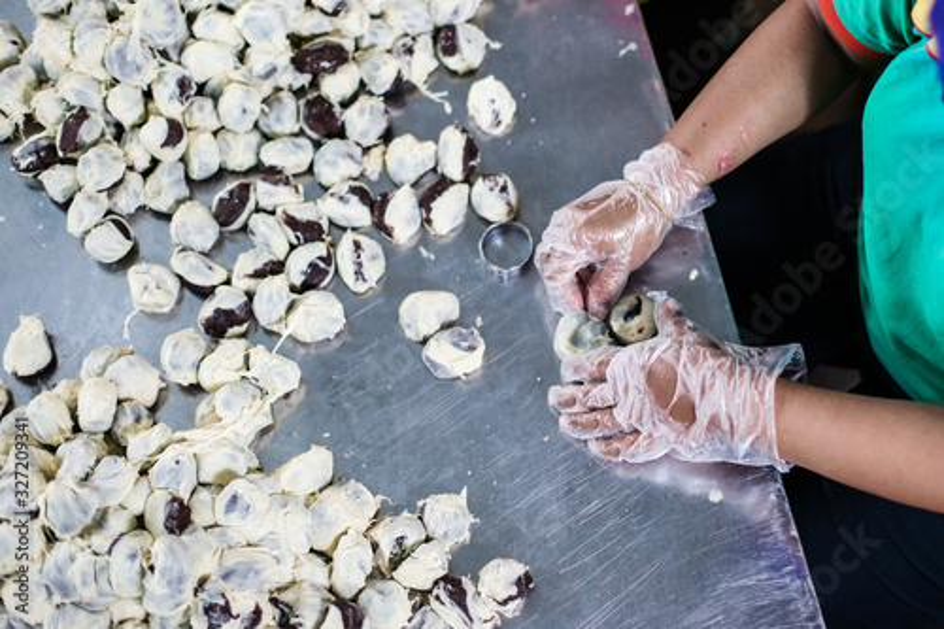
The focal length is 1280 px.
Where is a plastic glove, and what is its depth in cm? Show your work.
Pixel: (676, 397)
Edges: (548, 397), (801, 374)
Span in pixels = sqrt((801 - 548)^2 + (397 - 374)^2) = 254 px
Physical span: about 17.7 cm
Distance = focal length * physical span / span in pixels = 1280 * 17.7 / 254 = 89.2 cm
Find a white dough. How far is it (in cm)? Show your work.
Pixel: (427, 314)
Edges: (401, 327), (457, 299)
Span in pixels = sqrt((457 - 401)^2 + (327 - 299)^2) = 63 px
Physical span: about 4.7 cm
Distance = focal length * physical span / span in pixels = 1280 * 4.7 / 63 = 95.5 cm
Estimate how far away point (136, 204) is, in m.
0.993
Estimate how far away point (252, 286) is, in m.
0.964
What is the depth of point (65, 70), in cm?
102.0
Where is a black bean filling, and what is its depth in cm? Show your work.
Pixel: (321, 57)
Edges: (293, 63), (348, 53)
Span in pixels = sqrt((348 - 293)^2 + (63 - 53)^2) = 56 px
Physical span: about 4.4 cm
Distance = focal length * physical span / span in pixels = 1280 * 4.4 / 56 = 100.6 cm
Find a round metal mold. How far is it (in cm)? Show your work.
Pixel: (506, 248)
Edges: (499, 276), (512, 221)
Span in pixels = sqrt((512 - 499)^2 + (276 - 221)^2) = 57 px
Physical span: about 4.4 cm
Distance = focal length * physical span / span in pixels = 1280 * 4.4 / 57 = 98.8 cm
